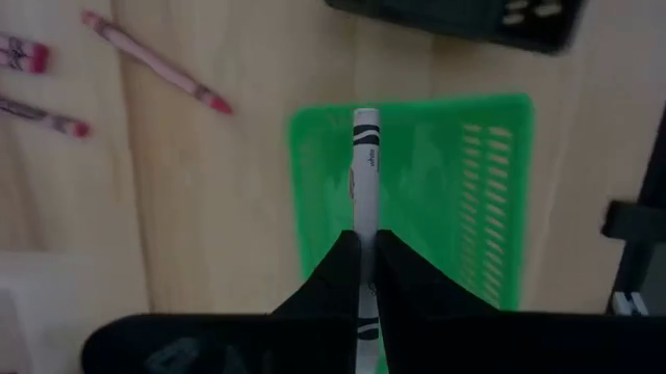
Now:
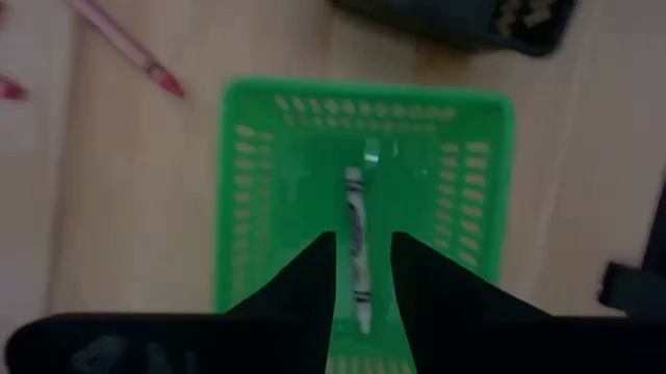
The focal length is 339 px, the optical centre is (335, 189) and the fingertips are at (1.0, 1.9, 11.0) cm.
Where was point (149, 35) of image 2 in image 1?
[186, 55]
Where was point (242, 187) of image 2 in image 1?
[311, 193]
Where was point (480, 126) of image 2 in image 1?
[503, 116]
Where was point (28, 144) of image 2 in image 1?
[102, 173]
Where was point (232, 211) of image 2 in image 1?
[307, 215]
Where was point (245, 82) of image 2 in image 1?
[305, 111]
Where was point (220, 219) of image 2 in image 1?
[298, 222]
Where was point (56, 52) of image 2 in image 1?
[109, 88]
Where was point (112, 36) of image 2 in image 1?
[162, 72]
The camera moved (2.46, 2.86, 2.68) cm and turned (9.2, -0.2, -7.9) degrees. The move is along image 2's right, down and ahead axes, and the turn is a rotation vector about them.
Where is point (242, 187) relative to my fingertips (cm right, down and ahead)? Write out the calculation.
Match in image 1: (311, 193)
Lens distortion: small
With the camera's turn undone = (311, 193) rotated by (-9.2, 0.2, 7.9) degrees = (308, 245)
Parallax in x = 308 − 242 = 66 px
Pixels from centre = 308 − 335 = -27 px
Depth = (focal length × move right − pixels from centre × move ahead) / parallax = (339 × 2.46 − (-27) × 2.68) / 66 = (833.94 − (-72.36)) / 66 = 906.3 / 66 = 13.7 cm
Right of the camera = (x − centre x) × depth / focal length = (242 − 335) × 13.7 / 339 = -3.8 cm
Down from the camera = (y − centre y) × depth / focal length = (187 − 189) × 13.7 / 339 = -0.1 cm
Offset = (right, down, depth) − fingertips = (-3.8, -0.1, 13.7) − (1.0, 1.9, 11.0) = (-4.8, -2.0, 2.7) cm
Between the fingers? no
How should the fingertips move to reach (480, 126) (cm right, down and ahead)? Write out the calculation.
Match in image 1: (503, 116)
Lens distortion: small
With the camera's turn undone = (503, 116) rotated by (-9.2, 0.2, 7.9) degrees = (506, 195)
Parallax in y = 195 − 126 = 69 px
Pixels from centre = 195 − 189 = 6 px
Depth = (focal length × move down − pixels from centre × move ahead) / parallax = (339 × 2.86 − 6 × 2.68) / 69 = (969.54 − 16.08) / 69 = 953.46 / 69 = 13.8 cm
Right of the camera = (x − centre x) × depth / focal length = (480 − 335) × 13.8 / 339 = 5.9 cm
Down from the camera = (y − centre y) × depth / focal length = (126 − 189) × 13.8 / 339 = -2.6 cm
Offset = (right, down, depth) − fingertips = (5.9, -2.6, 13.8) − (1.0, 1.9, 11.0) = (4.9, -4.5, 2.8) cm
Between the fingers? no
